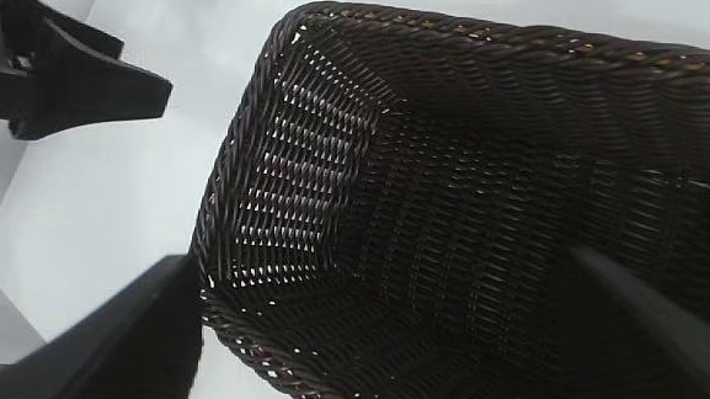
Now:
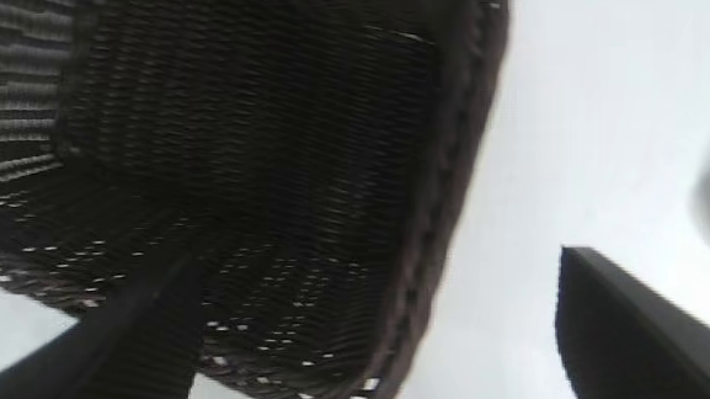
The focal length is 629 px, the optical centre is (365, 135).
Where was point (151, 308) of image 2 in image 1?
on the gripper
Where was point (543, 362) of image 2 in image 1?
out of view
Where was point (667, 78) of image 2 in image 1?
out of view
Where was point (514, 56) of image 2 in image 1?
out of view
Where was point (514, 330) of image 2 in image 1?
out of view
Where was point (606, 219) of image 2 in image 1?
out of view
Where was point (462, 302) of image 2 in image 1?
out of view
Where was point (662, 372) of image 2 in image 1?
on the gripper
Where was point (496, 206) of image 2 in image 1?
out of view
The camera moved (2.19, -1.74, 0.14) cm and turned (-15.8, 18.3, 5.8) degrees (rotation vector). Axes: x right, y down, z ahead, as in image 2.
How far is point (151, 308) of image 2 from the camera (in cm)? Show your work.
In image 1: it moves with the camera, so can't triangulate
Depth ≈ 9.8 cm
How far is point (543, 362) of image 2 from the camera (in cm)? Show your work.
In image 1: out of view, so can't triangulate
Depth ≈ 30.4 cm
